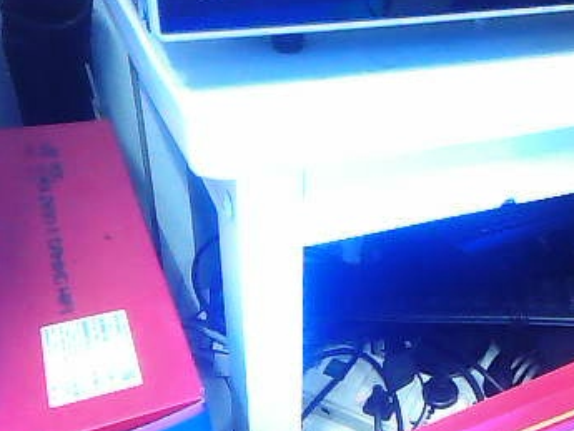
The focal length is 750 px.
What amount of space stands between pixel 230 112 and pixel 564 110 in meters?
0.192

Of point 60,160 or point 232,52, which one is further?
point 60,160

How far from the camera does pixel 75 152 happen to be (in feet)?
2.228

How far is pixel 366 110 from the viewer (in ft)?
1.291

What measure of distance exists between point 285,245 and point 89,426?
0.468ft

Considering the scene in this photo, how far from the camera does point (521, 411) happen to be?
1.528 feet

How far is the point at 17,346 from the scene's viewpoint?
467mm

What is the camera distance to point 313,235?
43.2cm

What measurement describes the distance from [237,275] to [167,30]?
0.471ft

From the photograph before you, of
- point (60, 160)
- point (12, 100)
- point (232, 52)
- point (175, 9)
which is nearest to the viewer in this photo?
point (175, 9)

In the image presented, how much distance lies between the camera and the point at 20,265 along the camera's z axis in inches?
21.21

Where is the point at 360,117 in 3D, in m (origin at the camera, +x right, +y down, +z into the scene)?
(0.038, -0.051, 0.393)

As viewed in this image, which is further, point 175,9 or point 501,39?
point 501,39

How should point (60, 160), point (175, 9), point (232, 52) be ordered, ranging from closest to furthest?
point (175, 9)
point (232, 52)
point (60, 160)

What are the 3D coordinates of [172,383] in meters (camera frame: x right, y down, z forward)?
(-0.065, 0.096, 0.434)

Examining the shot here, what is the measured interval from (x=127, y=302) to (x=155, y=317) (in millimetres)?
26

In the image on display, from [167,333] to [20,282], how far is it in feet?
0.387

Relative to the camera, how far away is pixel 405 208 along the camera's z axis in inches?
17.51

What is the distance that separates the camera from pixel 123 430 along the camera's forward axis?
0.415 meters

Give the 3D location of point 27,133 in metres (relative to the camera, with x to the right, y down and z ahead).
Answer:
(-0.229, -0.071, 0.707)

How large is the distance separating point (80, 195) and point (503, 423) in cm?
36.5

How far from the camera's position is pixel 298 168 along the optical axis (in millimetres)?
403
